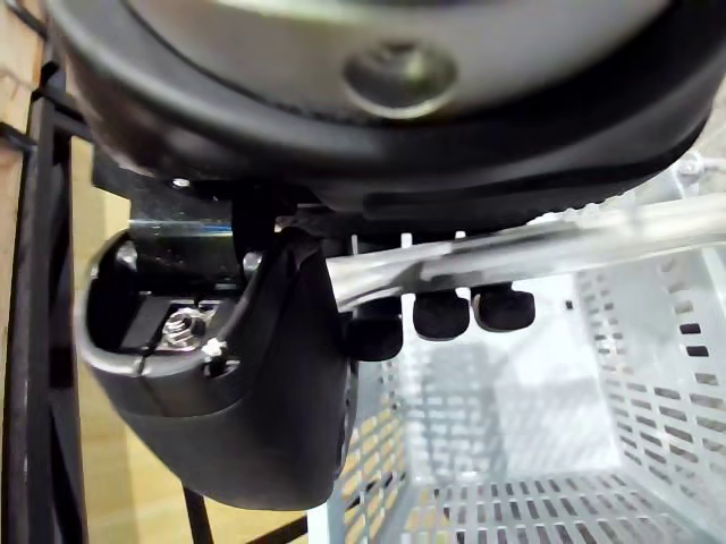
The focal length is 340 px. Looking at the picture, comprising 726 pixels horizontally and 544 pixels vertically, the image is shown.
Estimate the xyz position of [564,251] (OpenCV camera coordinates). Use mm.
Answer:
(52, -7, 92)

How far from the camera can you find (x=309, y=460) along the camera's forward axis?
75 millimetres

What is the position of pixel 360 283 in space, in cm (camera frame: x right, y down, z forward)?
(-0.3, 0.2, 9.7)

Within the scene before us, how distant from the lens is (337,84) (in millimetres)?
44

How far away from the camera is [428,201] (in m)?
0.061

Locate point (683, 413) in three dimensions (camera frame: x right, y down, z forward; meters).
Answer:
(0.202, 0.087, 0.217)

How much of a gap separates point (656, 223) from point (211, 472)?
0.432ft

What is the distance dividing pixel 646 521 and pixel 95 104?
1.079 feet

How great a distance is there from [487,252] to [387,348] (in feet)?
0.128

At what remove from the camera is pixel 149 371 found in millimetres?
47

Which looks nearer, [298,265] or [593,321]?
[298,265]

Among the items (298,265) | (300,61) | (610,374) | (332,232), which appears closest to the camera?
(300,61)

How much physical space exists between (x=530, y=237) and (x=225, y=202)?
2.93 inches

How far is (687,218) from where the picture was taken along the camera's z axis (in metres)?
0.103

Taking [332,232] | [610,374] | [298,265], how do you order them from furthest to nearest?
1. [610,374]
2. [332,232]
3. [298,265]

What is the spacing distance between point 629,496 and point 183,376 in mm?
310

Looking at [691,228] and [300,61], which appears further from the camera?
[691,228]

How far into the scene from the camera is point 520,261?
90mm

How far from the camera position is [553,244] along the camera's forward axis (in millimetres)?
91

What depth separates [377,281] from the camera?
3.77 inches

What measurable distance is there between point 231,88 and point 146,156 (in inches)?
0.79

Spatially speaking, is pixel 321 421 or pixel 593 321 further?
pixel 593 321

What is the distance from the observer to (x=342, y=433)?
0.295 ft
